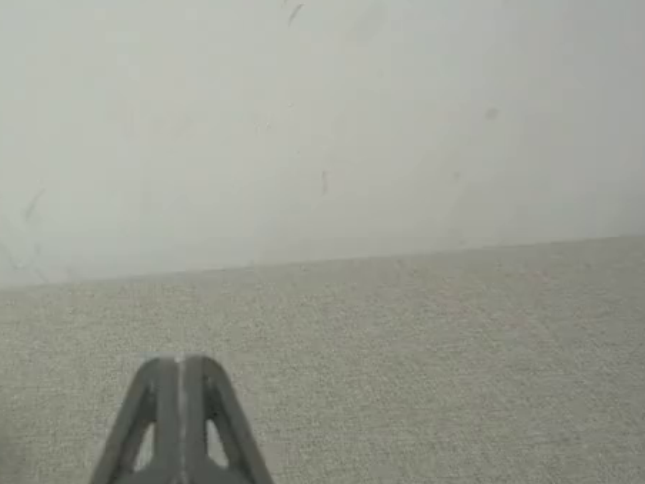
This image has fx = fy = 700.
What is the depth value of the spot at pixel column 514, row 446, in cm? 29.6 cm.
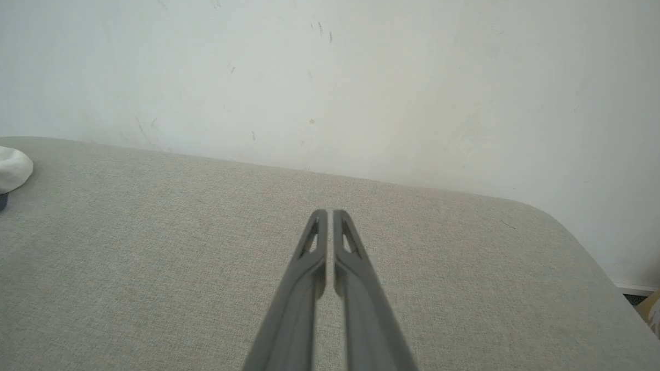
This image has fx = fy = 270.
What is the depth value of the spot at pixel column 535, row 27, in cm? 39.1 cm.
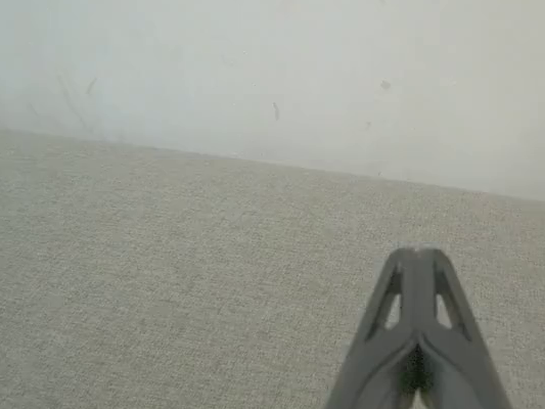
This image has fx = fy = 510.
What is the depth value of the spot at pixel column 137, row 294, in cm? 32.8 cm.
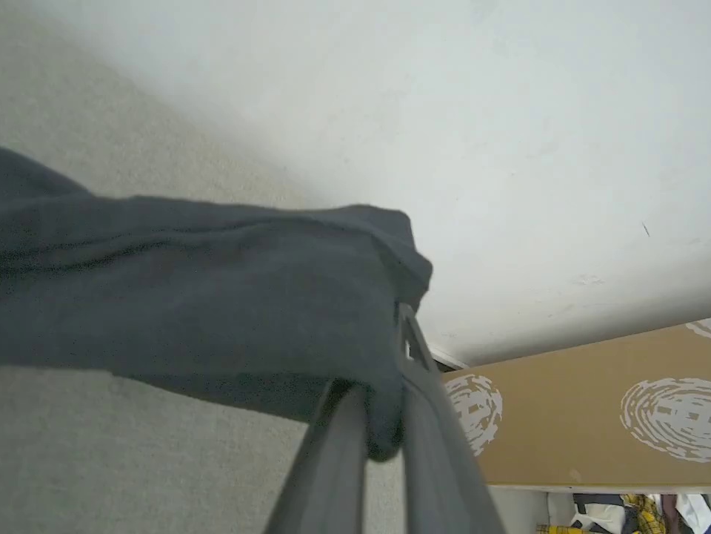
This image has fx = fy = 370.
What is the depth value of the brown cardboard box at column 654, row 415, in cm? 53.6 cm.
